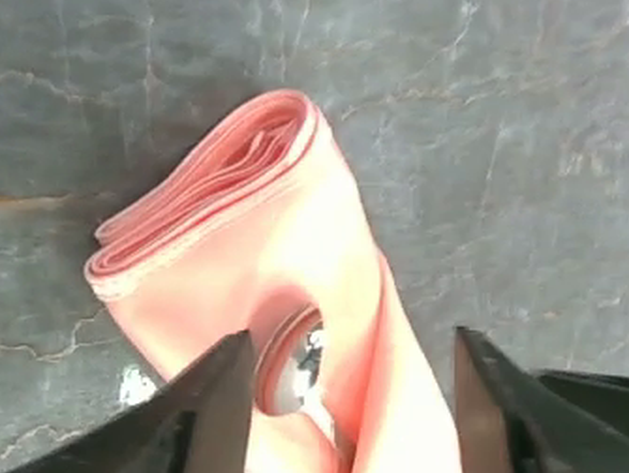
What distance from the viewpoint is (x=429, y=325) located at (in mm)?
319

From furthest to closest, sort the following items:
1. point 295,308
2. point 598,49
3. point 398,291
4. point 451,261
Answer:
1. point 598,49
2. point 451,261
3. point 398,291
4. point 295,308

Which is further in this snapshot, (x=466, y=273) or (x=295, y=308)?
(x=466, y=273)

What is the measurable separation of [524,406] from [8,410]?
0.464ft

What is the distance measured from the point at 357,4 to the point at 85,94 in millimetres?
98

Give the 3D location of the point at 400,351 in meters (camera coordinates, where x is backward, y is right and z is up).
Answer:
(-0.273, 0.032, -0.043)

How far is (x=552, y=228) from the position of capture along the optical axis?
14.83 inches

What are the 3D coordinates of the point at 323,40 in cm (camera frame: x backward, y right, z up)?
(-23.4, 0.3, 6.2)

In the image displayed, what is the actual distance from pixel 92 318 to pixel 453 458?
0.612 feet

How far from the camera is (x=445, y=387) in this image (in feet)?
1.122

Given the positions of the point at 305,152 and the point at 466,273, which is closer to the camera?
the point at 305,152

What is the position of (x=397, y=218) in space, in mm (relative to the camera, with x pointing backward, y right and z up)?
(-283, 32, 7)

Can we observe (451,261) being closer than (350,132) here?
No

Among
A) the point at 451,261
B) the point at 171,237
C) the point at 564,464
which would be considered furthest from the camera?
the point at 451,261

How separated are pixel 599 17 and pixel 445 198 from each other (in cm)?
13.5

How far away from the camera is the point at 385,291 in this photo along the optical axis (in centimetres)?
26.2

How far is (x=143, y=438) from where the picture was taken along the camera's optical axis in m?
0.092

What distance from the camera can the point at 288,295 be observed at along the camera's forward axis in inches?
9.23

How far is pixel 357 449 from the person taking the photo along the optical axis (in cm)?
27.3

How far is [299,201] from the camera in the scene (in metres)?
0.215

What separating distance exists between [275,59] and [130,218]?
66mm

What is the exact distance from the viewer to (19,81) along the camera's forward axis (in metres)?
0.173

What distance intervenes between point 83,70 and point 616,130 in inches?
12.28
